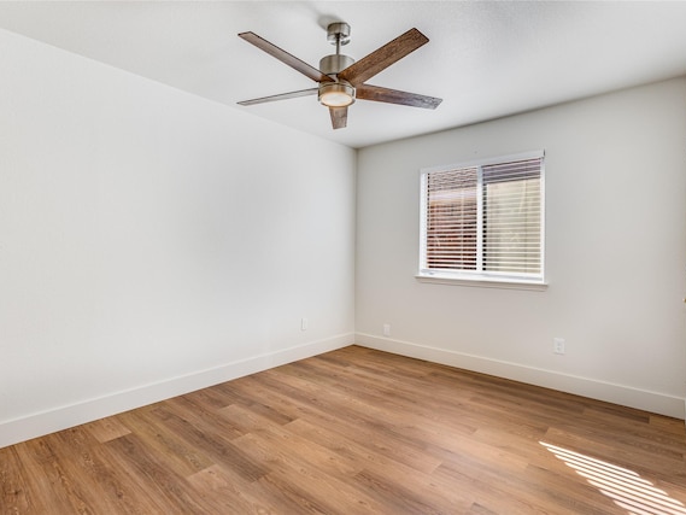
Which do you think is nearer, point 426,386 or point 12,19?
point 12,19

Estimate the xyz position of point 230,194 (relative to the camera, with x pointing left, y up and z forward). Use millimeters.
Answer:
(987, 550, 3335)

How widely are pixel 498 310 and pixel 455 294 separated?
44 cm

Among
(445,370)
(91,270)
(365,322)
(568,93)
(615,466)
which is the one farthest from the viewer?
(365,322)

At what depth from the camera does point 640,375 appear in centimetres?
285

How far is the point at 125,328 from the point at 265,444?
4.33ft

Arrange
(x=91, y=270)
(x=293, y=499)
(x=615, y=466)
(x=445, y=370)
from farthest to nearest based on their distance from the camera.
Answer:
(x=445, y=370) > (x=91, y=270) > (x=615, y=466) > (x=293, y=499)

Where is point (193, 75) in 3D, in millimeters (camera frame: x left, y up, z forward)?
(1074, 1306, 2720)

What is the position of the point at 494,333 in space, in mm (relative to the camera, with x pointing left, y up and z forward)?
(-1399, -702, 3558)

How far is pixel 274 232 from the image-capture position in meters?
3.73

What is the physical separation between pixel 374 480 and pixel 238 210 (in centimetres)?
240

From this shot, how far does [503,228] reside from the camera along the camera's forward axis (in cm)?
357

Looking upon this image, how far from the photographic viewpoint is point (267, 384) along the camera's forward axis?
328 cm

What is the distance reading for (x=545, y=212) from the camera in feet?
10.8

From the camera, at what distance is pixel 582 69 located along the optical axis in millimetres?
2601

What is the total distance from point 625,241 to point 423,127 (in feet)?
6.49

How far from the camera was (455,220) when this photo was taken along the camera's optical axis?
3916mm

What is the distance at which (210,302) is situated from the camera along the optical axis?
3209 mm

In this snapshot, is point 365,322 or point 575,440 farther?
point 365,322

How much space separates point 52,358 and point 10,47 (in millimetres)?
1871

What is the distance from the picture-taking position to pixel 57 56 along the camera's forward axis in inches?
92.7

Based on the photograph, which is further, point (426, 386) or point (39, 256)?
point (426, 386)

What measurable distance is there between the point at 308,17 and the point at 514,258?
2617 mm
